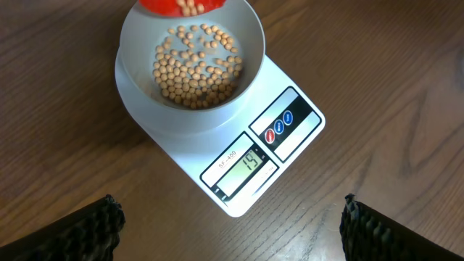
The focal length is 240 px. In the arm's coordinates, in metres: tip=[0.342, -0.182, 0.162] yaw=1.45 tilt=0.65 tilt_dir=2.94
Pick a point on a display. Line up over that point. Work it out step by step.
Display: pixel (249, 163)
Going straight down, the gripper lands at: (222, 190)
Gap right in the picture ≈ 0.027 m
Gap up in the picture ≈ 0.028 m
Picture right, in the arm's axes = (cos(yaw), sin(yaw)) = (cos(1.45), sin(1.45)) = (0.121, 0.993)
Picture up, in the arm's axes = (-sin(yaw), cos(yaw)) = (-0.993, 0.121)
Move = gap right × picture right + gap up × picture up = 0.027 × (0.121, 0.993) + 0.028 × (-0.993, 0.121) = (-0.025, 0.030) m
Target = tip + move = (0.342, -0.182) + (-0.025, 0.030) = (0.317, -0.152) m
Distance to move = √((-0.025)² + 0.030²) = 0.039 m
Lined up already (within 0.02 m)? 0.039 ≥ 0.02, so no
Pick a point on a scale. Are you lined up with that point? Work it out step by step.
Scale: pixel (234, 143)
Going straight down, the gripper lands at: (222, 190)
Gap right in the picture ≈ 0.011 m
Gap up in the picture ≈ 0.048 m
Picture right, in the arm's axes = (cos(yaw), sin(yaw)) = (cos(1.45), sin(1.45)) = (0.121, 0.993)
Picture up, in the arm's axes = (-sin(yaw), cos(yaw)) = (-0.993, 0.121)
Move = gap right × picture right + gap up × picture up = 0.011 × (0.121, 0.993) + 0.048 × (-0.993, 0.121) = (-0.046, 0.017) m
Target = tip + move = (0.342, -0.182) + (-0.046, 0.017) = (0.296, -0.165) m
Distance to move = √((-0.046)² + 0.017²) = 0.049 m
Lined up (within 0.02 m)? 0.049 ≥ 0.02, so no
